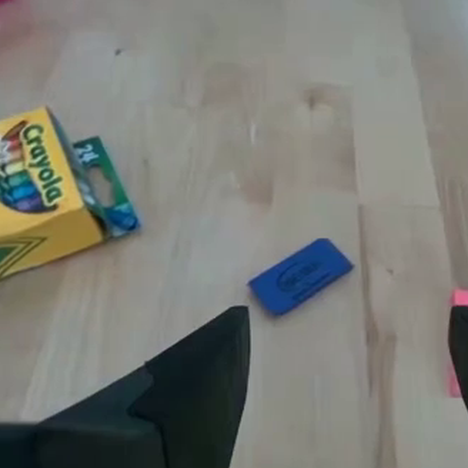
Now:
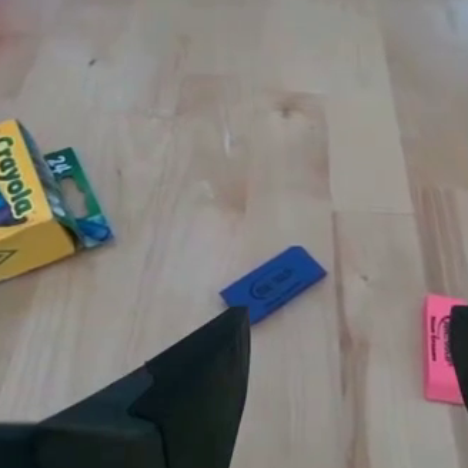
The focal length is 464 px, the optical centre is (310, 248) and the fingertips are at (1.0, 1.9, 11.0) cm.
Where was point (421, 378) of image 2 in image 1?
[447, 374]
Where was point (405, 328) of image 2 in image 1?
[432, 323]
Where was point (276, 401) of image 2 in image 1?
[301, 397]
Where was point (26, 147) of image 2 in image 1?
[56, 135]
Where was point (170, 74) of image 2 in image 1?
[195, 65]
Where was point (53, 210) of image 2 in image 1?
[83, 198]
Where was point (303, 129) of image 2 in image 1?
[328, 120]
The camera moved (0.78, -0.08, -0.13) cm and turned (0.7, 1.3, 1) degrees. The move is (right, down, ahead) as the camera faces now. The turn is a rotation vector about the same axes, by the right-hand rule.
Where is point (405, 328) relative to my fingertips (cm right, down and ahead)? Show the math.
Same point in image 1: (432, 323)
Lens distortion: small
With the camera's turn undone = (432, 323) rotated by (-0.7, -1.3, -1) degrees = (422, 326)
Disparity in x = 422 - 405 = 17 px
Pixels from centre = 422 - 310 = 112 px
Depth = (focal length * move right - pixels from centre * move ahead) / disparity = (464 * 0.78 - 112 * (-0.13)) / 17 = (361.92 - (-14.56)) / 17 = 376.48 / 17 = 22.1 cm
Right of the camera = (x - centre x) * depth / focal length = (405 - 310) * 22.1 / 464 = 4.5 cm
Down from the camera = (y - centre y) * depth / focal length = (328 - 248) * 22.1 / 464 = 3.8 cm
From the fingertips = (right, down, depth) - fingertips = (4.5, 3.8, 22.1) - (1.0, 1.9, 11.0) = (3.5, 1.9, 11.1) cm
Between the fingers? no
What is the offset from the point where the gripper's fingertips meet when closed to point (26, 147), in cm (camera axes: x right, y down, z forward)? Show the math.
Same point in image 1: (56, 135)
Lens distortion: small
With the camera's turn undone = (56, 135) rotated by (-0.7, -1.3, -1) degrees = (41, 144)
Disparity in x = 41 - 26 = 15 px
Pixels from centre = 41 - 310 = -269 px
Depth = (focal length * move right - pixels from centre * move ahead) / disparity = (464 * 0.78 - (-269) * (-0.13)) / 15 = (361.92 - 34.97) / 15 = 326.95 / 15 = 21.8 cm
Right of the camera: about -13.5 cm
Down from the camera: about -4.8 cm
From the fingertips = (right, down, depth) - fingertips = (-13.5, -4.8, 21.8) - (1.0, 1.9, 11.0) = (-14.5, -6.7, 10.8) cm
Between the fingers? no
